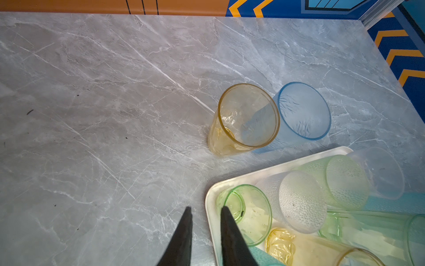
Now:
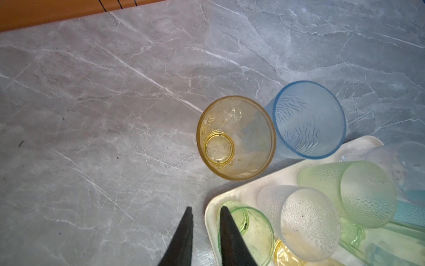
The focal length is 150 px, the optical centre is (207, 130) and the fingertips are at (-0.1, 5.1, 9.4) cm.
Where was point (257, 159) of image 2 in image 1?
[260, 142]
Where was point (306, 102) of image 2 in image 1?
[300, 104]
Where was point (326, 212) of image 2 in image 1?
[315, 196]
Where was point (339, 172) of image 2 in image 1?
[324, 162]
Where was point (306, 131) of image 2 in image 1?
[299, 128]
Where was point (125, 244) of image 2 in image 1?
[123, 222]
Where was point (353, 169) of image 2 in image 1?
[335, 161]
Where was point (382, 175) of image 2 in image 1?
[357, 169]
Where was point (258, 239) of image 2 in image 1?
[255, 221]
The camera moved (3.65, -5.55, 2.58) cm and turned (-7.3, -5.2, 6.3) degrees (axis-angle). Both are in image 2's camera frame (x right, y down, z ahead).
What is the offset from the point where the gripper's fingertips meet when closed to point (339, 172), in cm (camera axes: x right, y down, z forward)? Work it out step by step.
Match in image 1: (324, 162)
Lens distortion: small
Corrected for the turn = (324, 162) rotated by (7.3, 5.2, -6.3) degrees = (348, 130)
Shift in y = 130 - 172 = -42 px
Pixels from centre = 130 - 130 = 0 px
Depth = (focal length * move down - pixels from centre * move ahead) / shift = (150 * (-5.55) - 0 * 2.58) / (-42) = (-832.5 - 0) / (-42) = -832.5 / (-42) = 19.8 cm
Right of the camera ≈ 17.5 cm
Down from the camera ≈ 5.2 cm
From the fingertips = (right, down, depth) - fingertips = (17.5, 5.2, 19.8) - (-0.1, 5.1, 9.4) = (17.6, 0.1, 10.4) cm
Between the fingers? no
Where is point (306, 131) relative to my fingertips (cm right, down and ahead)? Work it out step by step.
Match in image 1: (299, 128)
Lens distortion: small
Corrected for the turn = (299, 128) rotated by (7.3, 5.2, -6.3) degrees = (319, 96)
Shift in y = 96 - 131 = -35 px
Pixels from centre = 96 - 130 = -34 px
Depth = (focal length * move down - pixels from centre * move ahead) / shift = (150 * (-5.55) - (-34) * 2.58) / (-35) = (-832.5 - (-87.72)) / (-35) = -744.78 / (-35) = 21.3 cm
Right of the camera = (x - centre x) * depth / focal length = (306 - 207) * 21.3 / 150 = 14.1 cm
Down from the camera = (y - centre y) * depth / focal length = (131 - 130) * 21.3 / 150 = 0.1 cm
From the fingertips = (right, down, depth) - fingertips = (14.1, 0.1, 21.3) - (-0.1, 5.1, 9.4) = (14.2, -5.0, 11.9) cm
Between the fingers? no
